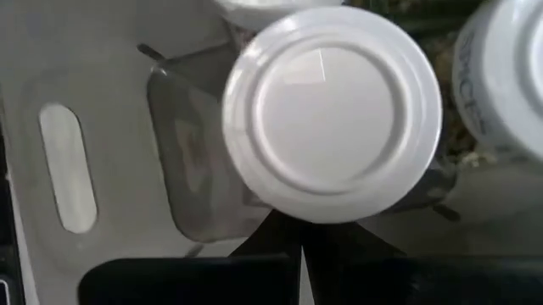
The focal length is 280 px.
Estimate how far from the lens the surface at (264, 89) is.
6.8 cm
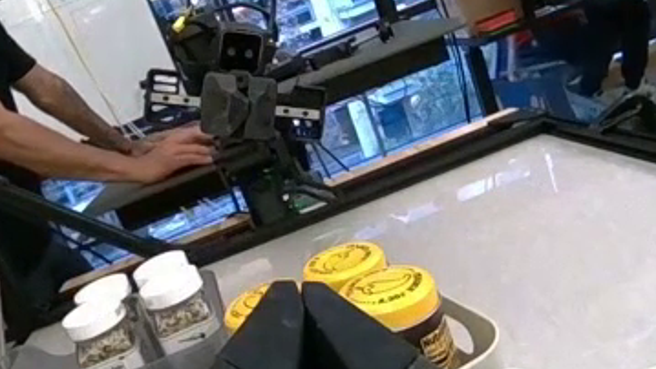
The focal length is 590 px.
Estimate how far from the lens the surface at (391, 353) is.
7.7 cm
